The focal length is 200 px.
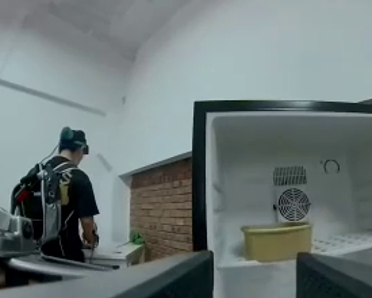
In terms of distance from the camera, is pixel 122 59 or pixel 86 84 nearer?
pixel 86 84

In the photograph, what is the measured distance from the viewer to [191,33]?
1819mm

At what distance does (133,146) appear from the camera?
2215 millimetres

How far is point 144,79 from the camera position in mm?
2405

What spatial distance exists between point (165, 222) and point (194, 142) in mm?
1525

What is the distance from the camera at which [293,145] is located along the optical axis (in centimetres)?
41.3

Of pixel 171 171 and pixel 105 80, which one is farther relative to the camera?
pixel 105 80

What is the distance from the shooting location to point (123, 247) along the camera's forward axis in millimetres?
1663

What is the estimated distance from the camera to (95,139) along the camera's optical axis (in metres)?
2.388

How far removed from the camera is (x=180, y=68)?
70.54 inches

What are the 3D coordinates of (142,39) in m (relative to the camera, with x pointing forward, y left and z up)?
(2.738, 0.653, 1.468)

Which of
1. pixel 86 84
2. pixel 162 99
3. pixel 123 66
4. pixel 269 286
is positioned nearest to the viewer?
pixel 269 286

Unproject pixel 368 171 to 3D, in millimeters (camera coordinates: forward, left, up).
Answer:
(336, -407, -50)

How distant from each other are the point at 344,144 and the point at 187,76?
4.791 ft

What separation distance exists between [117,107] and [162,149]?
1267mm

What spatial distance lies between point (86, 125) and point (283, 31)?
2199 mm

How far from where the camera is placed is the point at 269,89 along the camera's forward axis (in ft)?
3.260

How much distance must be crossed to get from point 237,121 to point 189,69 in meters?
1.458

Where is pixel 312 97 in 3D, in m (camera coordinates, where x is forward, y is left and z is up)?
(0.787, -0.561, 0.250)

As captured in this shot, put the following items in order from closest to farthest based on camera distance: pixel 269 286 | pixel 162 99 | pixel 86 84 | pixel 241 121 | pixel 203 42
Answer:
pixel 241 121, pixel 269 286, pixel 203 42, pixel 162 99, pixel 86 84

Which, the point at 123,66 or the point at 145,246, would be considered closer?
the point at 145,246

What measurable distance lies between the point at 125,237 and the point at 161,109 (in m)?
1.398

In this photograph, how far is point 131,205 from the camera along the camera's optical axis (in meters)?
2.270
